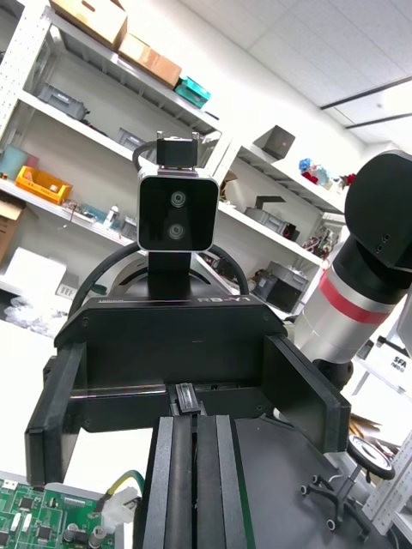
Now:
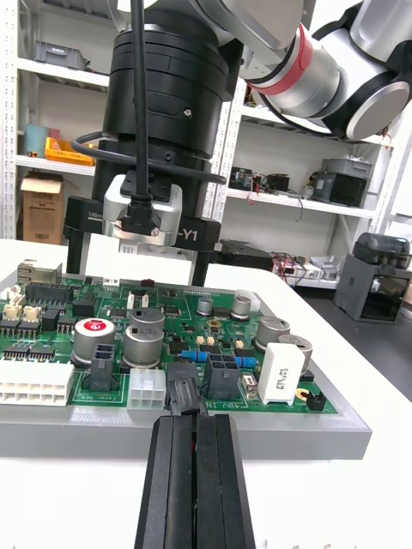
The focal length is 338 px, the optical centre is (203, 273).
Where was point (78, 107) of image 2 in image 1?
[64, 146]
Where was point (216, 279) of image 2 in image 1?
hidden
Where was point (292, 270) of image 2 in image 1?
hidden
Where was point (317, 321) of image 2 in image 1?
hidden
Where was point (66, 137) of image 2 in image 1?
[43, 167]
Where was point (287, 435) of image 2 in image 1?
out of view
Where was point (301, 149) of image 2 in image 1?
[255, 246]
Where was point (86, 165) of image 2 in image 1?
[52, 203]
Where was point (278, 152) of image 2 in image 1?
[235, 242]
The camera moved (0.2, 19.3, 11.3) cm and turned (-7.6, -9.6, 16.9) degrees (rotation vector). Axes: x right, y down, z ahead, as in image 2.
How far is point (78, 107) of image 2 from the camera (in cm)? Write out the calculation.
In image 1: (64, 146)
Lens distortion: small
Without the rotation = (64, 146) rotated by (7.6, 9.6, -16.9) degrees = (84, 141)
Shift in y = 141 - 107 = 34 px
Pixels from centre = 141 - 273 = -132 px
Depth = (focal length * move down - pixels from centre * move ahead) / shift = (338 * 19.3 - (-132) * 11.3) / 34 = (6523.4 - (-1491.6)) / 34 = 8015 / 34 = 235.7 cm
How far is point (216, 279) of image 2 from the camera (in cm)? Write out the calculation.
In image 1: hidden, so can't triangulate
Depth by eye ≈ 81.2 cm
